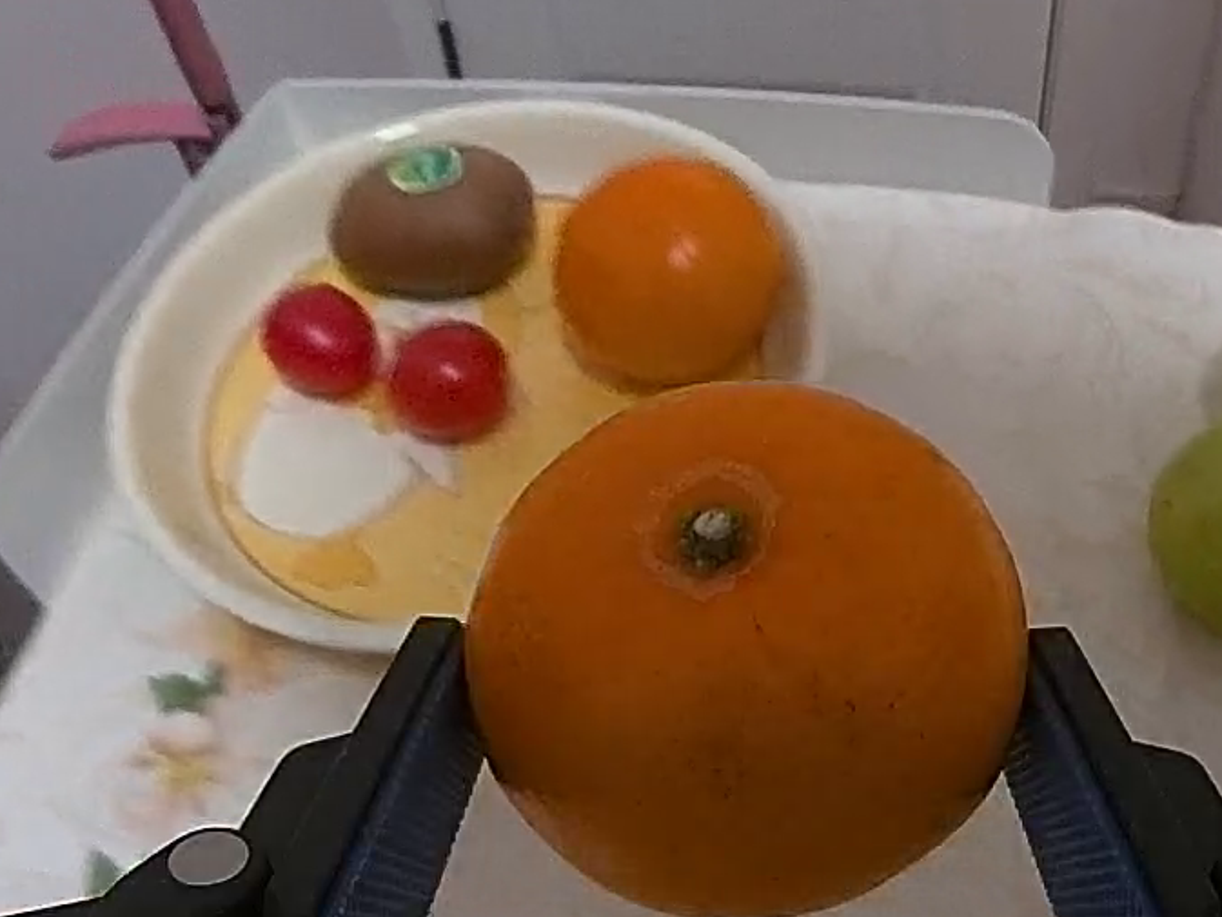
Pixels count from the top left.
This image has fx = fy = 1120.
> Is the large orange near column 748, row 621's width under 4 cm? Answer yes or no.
no
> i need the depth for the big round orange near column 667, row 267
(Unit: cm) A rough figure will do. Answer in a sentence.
The camera is separated from the big round orange near column 667, row 267 by 27 cm.
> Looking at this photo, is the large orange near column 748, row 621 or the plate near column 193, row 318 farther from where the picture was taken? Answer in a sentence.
Measured from the camera, the farther of the large orange near column 748, row 621 and the plate near column 193, row 318 is the plate.
